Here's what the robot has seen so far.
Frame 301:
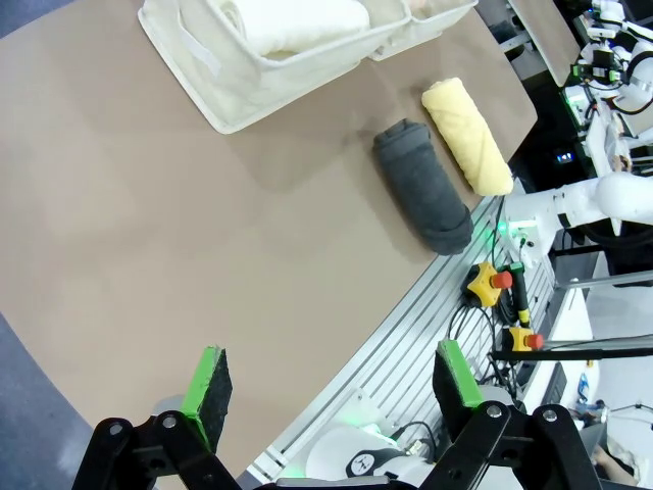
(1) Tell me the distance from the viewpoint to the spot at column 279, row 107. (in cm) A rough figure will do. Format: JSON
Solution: {"answer_cm": 45}
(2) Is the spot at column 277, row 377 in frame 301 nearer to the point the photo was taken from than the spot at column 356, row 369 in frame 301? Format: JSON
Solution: {"answer": true}
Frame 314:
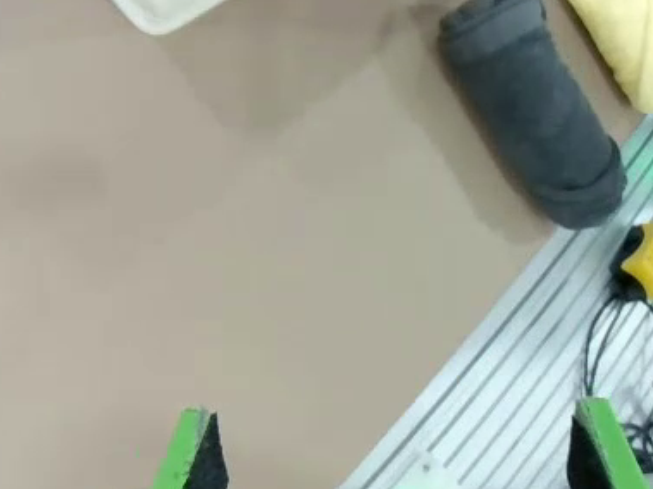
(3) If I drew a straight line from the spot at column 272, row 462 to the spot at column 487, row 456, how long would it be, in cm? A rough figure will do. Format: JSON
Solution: {"answer_cm": 34}
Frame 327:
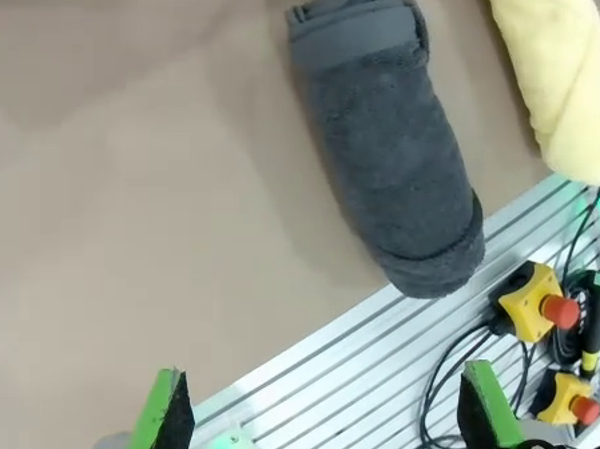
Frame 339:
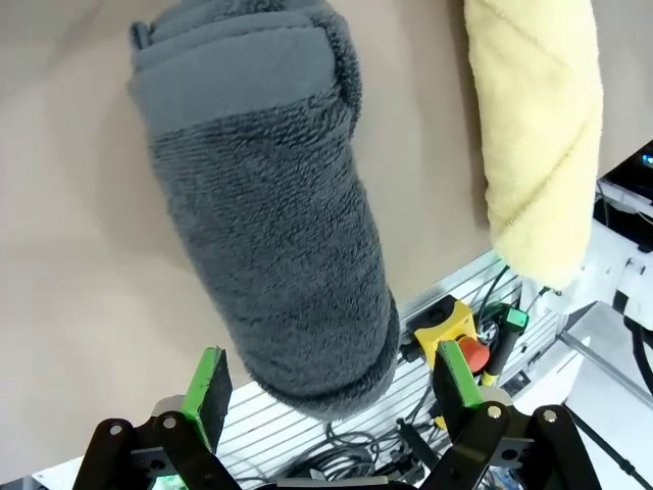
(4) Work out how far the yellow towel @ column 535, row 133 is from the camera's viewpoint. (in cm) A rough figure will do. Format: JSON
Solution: {"answer_cm": 18}
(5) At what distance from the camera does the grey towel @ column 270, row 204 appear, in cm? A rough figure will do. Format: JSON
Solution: {"answer_cm": 11}
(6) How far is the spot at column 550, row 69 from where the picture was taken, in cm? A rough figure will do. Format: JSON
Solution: {"answer_cm": 15}
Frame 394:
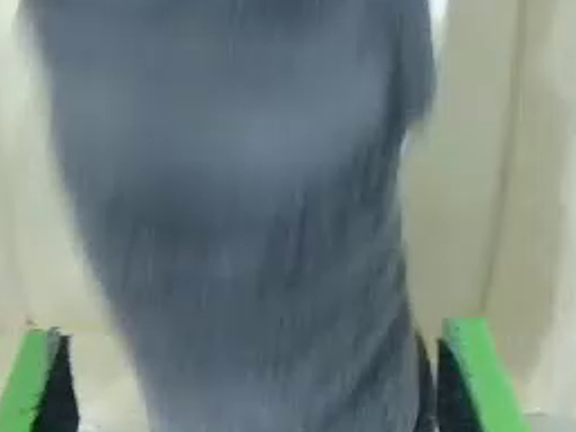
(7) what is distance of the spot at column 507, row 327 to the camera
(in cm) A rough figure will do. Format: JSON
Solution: {"answer_cm": 30}
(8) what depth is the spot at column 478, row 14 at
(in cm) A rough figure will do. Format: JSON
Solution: {"answer_cm": 26}
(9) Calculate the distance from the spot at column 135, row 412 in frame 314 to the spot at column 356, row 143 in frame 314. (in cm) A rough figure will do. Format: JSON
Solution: {"answer_cm": 23}
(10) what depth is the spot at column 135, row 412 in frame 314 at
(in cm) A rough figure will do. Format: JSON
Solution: {"answer_cm": 36}
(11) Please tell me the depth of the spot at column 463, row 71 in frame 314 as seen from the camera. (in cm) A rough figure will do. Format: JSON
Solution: {"answer_cm": 45}
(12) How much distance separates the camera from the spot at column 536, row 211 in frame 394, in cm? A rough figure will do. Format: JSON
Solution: {"answer_cm": 27}
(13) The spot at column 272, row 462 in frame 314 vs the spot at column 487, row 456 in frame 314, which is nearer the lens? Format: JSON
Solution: {"answer": "spot at column 272, row 462 in frame 314"}
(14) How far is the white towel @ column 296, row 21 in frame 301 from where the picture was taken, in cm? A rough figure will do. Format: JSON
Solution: {"answer_cm": 40}
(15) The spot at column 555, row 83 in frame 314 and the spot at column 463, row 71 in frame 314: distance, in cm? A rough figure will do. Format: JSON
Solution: {"answer_cm": 7}
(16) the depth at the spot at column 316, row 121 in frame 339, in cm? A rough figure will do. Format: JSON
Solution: {"answer_cm": 11}
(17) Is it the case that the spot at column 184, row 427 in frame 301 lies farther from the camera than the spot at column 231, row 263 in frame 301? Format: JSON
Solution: {"answer": false}
